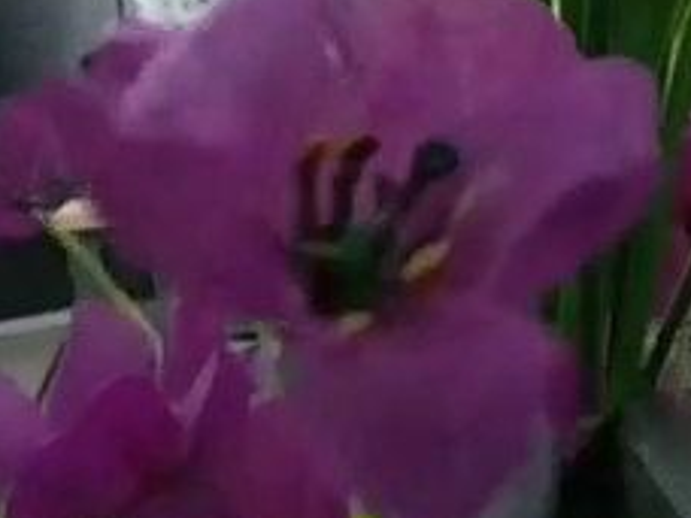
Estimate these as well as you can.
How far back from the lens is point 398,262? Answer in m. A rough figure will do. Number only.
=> 0.08
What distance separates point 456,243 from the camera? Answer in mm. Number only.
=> 78
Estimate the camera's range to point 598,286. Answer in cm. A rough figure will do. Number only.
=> 10
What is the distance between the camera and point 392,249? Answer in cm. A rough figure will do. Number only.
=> 8
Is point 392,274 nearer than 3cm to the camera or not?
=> Nope
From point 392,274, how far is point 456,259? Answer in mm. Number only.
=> 5
